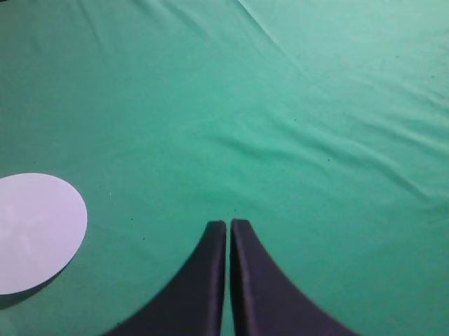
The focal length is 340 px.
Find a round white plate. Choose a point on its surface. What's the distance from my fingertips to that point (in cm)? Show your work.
Where the fingertips would meet: at (230, 247), depth ≈ 12.0 cm
Round white plate: at (35, 232), depth ≈ 31.8 cm
Forward = object depth - fingertip depth = 31.8 - 12.0 = 19.8 cm
Right of the fingertips ≈ -17.5 cm
Down from the fingertips ≈ 3.8 cm
Straight-line distance = √(forward² + right² + down²) = √(19.8² + (-17.5)² + 3.8²) = 26.7 cm
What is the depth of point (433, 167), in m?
0.373
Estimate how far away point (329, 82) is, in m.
0.445
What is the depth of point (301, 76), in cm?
45.1
